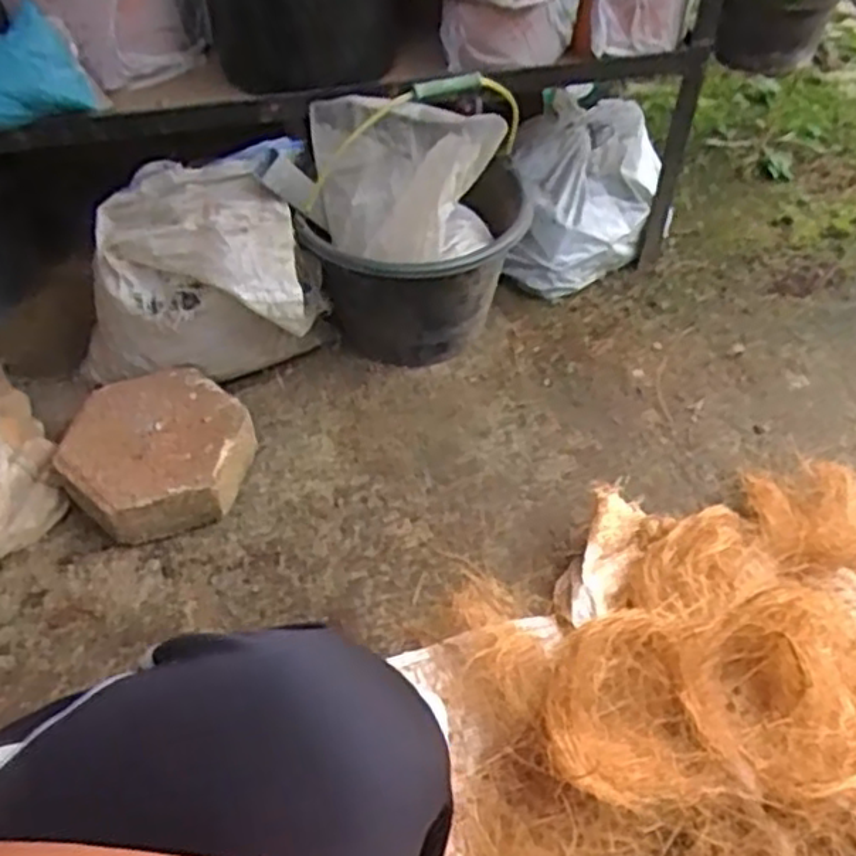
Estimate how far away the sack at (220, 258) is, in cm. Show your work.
Edges: (92, 272), (319, 272)
Real size: about 26.3 cm
Size in the image = 319 - 92 = 227 px
Focal length: about 870 px
Distance = focal length * real size / size in the image = 870 * 26.3 / 227 = 100.8 cm
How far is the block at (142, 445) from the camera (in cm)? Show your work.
Edges: (53, 454), (256, 453)
Real size: about 23.1 cm
Size in the image = sqrt((256 - 53)^2 + (454 - 453)^2) = 203 px
Distance = focal length * real size / size in the image = 870 * 23.1 / 203 = 99.0 cm
